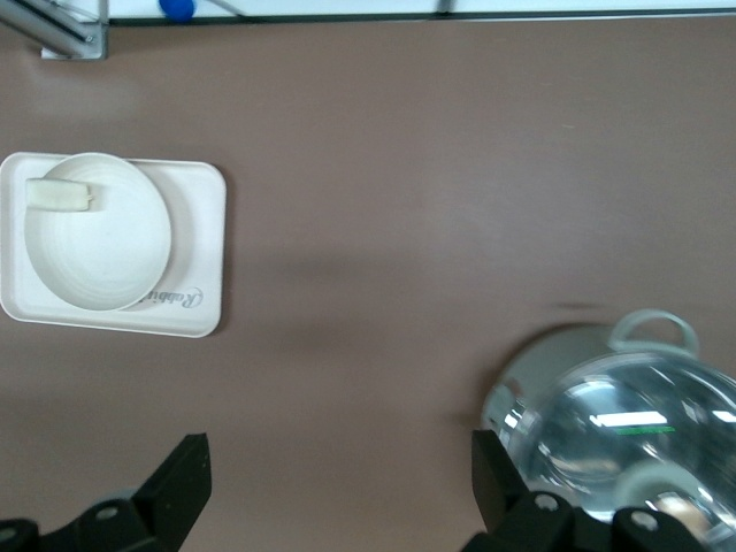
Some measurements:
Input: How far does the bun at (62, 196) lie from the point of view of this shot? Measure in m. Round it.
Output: Somewhere near 0.57 m.
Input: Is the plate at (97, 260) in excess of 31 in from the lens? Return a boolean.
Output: False
